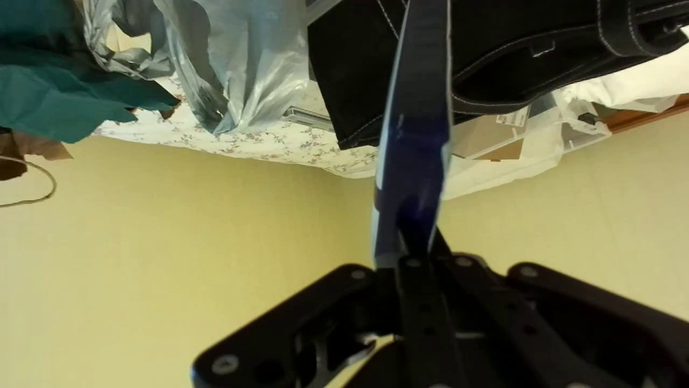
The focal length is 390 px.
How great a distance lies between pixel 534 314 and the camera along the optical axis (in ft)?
0.31

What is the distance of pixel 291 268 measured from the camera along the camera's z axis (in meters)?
1.45

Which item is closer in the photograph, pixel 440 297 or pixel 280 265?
pixel 440 297

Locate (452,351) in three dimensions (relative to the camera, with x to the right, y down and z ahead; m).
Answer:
(0.021, 0.031, 0.080)

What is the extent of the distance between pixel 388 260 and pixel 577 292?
6.3 centimetres

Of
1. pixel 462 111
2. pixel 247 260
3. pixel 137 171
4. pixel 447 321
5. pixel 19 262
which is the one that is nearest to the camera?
pixel 447 321

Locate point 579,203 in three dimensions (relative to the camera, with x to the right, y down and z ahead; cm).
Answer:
(89.0, 2.3, 152.0)

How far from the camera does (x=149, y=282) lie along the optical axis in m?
1.07

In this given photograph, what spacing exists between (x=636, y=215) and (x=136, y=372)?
5.504 ft

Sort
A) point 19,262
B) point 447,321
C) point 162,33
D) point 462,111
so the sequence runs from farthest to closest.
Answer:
point 19,262 > point 462,111 > point 162,33 > point 447,321

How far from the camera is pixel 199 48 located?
332mm

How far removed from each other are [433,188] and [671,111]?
1.64m

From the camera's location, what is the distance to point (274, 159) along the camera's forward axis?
1303 millimetres

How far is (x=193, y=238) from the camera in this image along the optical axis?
1191 mm

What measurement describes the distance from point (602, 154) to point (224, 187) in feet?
4.53

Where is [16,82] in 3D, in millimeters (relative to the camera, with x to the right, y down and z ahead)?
(-298, -104, 357)

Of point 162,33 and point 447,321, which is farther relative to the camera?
point 162,33

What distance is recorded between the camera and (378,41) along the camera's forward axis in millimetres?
479

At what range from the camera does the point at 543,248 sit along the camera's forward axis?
1.58m

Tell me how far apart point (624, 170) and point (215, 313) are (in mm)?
1501

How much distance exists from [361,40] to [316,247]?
1.17 meters

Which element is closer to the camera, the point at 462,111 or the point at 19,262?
the point at 462,111

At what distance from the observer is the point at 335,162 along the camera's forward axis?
1.46 metres
